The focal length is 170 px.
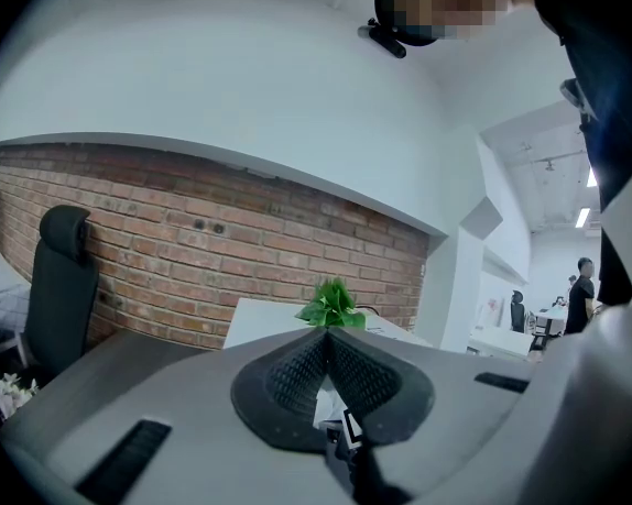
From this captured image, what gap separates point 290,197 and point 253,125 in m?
0.280

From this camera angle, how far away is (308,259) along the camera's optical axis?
0.642m

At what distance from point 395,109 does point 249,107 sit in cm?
72.8

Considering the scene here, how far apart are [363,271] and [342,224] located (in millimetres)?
230

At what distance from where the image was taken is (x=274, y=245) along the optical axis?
23.58 inches

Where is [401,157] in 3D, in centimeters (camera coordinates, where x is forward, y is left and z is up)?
(64.1, -38.8, 43.7)

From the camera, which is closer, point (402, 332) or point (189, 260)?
point (402, 332)

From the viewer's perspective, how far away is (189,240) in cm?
50.1

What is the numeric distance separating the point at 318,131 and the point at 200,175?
45.0 centimetres

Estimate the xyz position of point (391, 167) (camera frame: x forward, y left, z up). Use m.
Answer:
(0.618, -0.319, 0.363)

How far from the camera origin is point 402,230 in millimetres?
810

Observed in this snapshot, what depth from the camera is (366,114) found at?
57.8 centimetres

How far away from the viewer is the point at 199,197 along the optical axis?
50.8 cm

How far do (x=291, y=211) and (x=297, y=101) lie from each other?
1.382 feet

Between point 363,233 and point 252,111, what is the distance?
2.120ft

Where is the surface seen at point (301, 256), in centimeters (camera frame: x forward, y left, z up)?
(63.2, 5.7, -1.7)

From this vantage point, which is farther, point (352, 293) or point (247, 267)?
point (352, 293)

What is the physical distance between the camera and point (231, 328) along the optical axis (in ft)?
0.907

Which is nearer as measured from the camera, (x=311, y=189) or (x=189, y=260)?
(x=189, y=260)

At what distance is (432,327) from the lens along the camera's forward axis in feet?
2.464

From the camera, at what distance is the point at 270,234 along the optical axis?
59.4 cm
